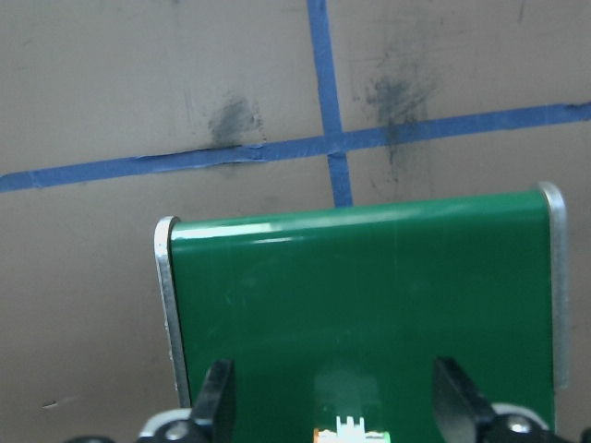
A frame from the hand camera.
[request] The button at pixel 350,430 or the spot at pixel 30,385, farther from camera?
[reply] spot at pixel 30,385
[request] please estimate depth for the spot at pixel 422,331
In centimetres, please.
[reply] 17.3
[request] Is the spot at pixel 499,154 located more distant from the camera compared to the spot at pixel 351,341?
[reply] yes
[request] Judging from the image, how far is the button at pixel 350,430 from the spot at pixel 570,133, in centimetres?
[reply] 18.6
